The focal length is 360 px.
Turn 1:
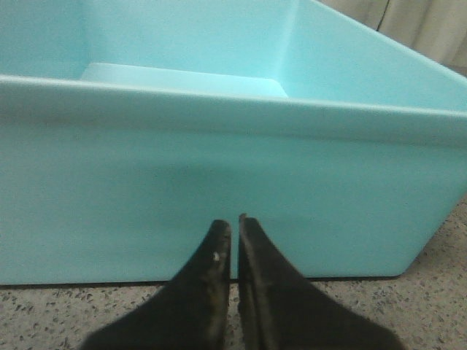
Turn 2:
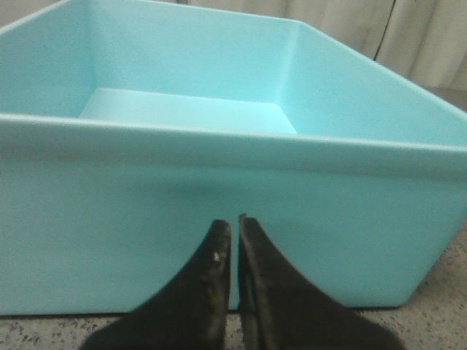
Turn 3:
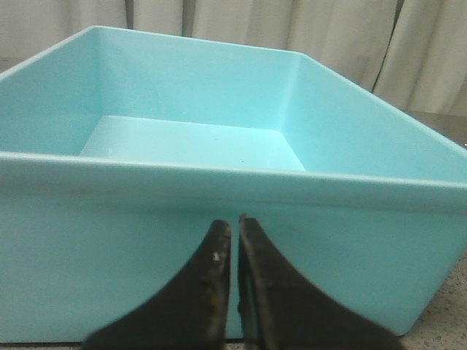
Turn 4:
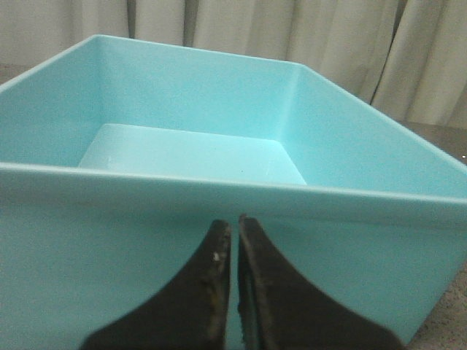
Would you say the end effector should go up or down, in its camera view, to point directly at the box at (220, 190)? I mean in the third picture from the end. up
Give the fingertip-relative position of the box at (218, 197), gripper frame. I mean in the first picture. 0.6 cm left, 0.5 cm up, 3.7 cm forward
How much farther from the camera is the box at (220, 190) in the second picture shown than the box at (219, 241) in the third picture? 4.8 cm
